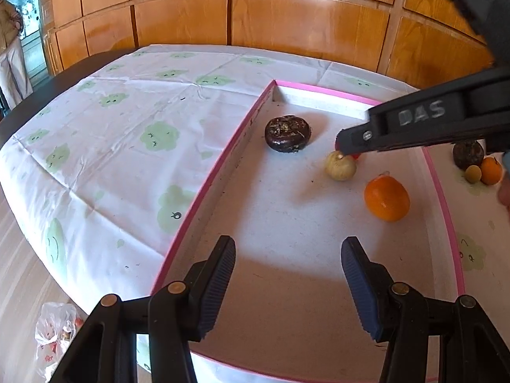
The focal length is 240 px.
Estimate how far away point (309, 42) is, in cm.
49.5
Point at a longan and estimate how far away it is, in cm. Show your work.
Pixel: (340, 165)
Endpoints: (325, 161), (355, 173)
Size in pixels = sqrt((355 - 325)^2 + (173 - 161)^2) = 32 px
Actual size ≈ 2.9 cm
Distance = focal length * actual size / size in pixels = 240 * 2.9 / 32 = 21.8 cm
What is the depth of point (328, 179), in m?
0.219
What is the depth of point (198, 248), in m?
0.157
